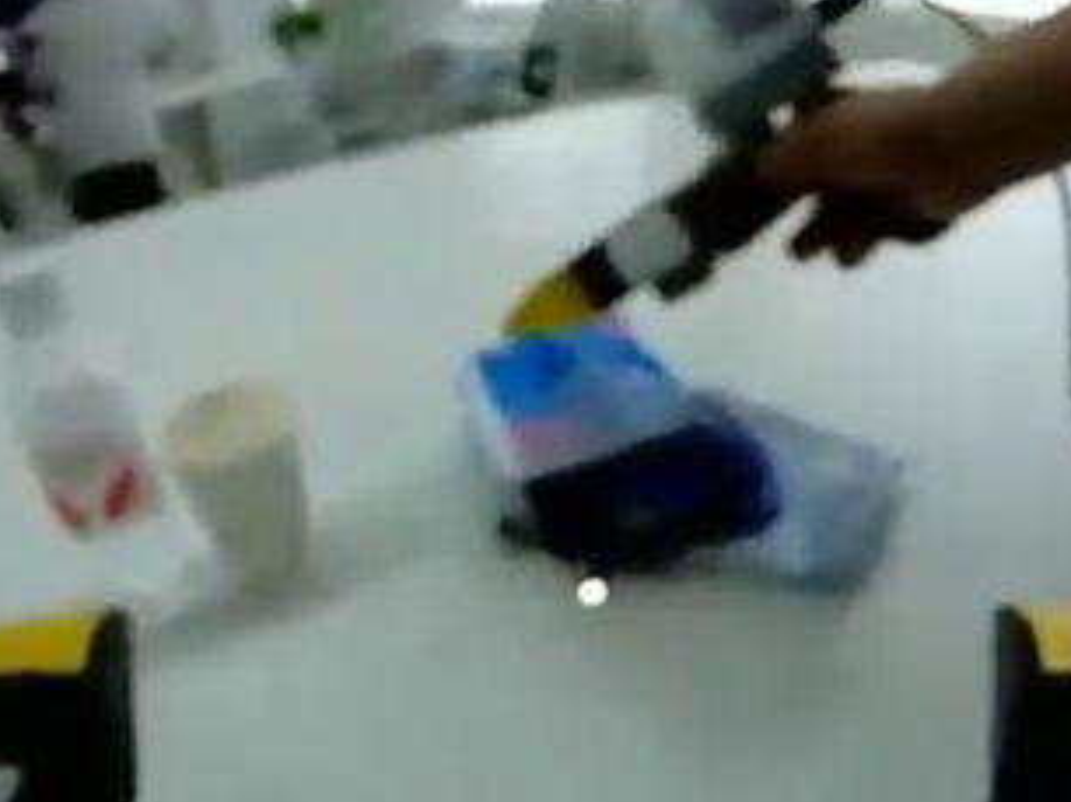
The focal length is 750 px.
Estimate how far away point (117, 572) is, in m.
0.28
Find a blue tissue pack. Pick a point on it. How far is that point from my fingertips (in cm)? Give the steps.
Where the fingertips would meet: pixel (541, 595), depth ≈ 12.4 cm
Blue tissue pack: pixel (621, 467), depth ≈ 34.2 cm
Forward = object depth − fingertip depth = 34.2 − 12.4 = 21.8 cm
Right of the fingertips ≈ 3.3 cm
Down from the fingertips ≈ 2.4 cm
Straight-line distance = √(forward² + right² + down²) = √(21.8² + 3.3² + 2.4²) = 22.2 cm
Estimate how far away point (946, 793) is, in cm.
19.5
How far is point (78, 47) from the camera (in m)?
2.15
